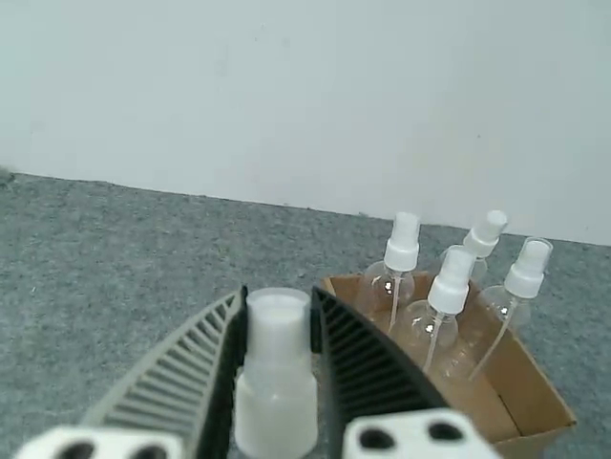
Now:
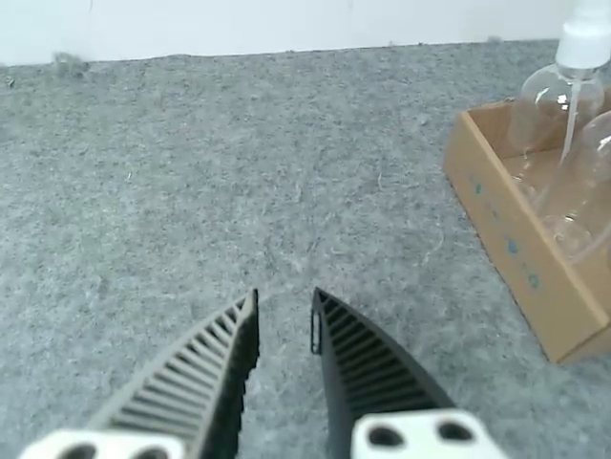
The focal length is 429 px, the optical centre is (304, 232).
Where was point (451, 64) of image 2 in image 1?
[329, 229]
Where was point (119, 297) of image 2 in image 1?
[2, 409]
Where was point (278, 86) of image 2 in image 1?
[188, 225]
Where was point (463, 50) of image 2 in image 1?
[340, 219]
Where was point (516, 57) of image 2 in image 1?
[377, 232]
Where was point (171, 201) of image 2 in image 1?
[70, 319]
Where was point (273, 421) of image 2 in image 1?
out of view
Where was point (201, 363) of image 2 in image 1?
on the gripper
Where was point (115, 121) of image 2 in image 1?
[30, 235]
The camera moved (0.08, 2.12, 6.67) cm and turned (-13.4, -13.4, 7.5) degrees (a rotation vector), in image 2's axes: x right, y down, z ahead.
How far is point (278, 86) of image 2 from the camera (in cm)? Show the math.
Same point in image 1: (188, 225)
Lens distortion: small
Without the rotation = (188, 225) rotated by (13.4, 13.4, -7.5) degrees = (283, 133)
Parallax in y = 133 - 86 = 47 px
Pixels from centre = 133 - 232 = -99 px
Depth = (focal length × move down - pixels from centre × move ahead) / parallax = (429 × 2.12 - (-99) × 6.67) / 47 = (909.48 - (-660.33)) / 47 = 1569.81 / 47 = 33.4 cm
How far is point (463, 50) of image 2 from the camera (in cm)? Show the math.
Same point in image 1: (340, 219)
Lens distortion: small
Without the rotation = (340, 219) rotated by (13.4, 13.4, -7.5) degrees = (439, 100)
Parallax in y = 100 - 50 = 50 px
Pixels from centre = 100 - 232 = -132 px
Depth = (focal length × move down - pixels from centre × move ahead) / parallax = (429 × 2.12 - (-132) × 6.67) / 50 = (909.48 - (-880.44)) / 50 = 1789.92 / 50 = 35.8 cm
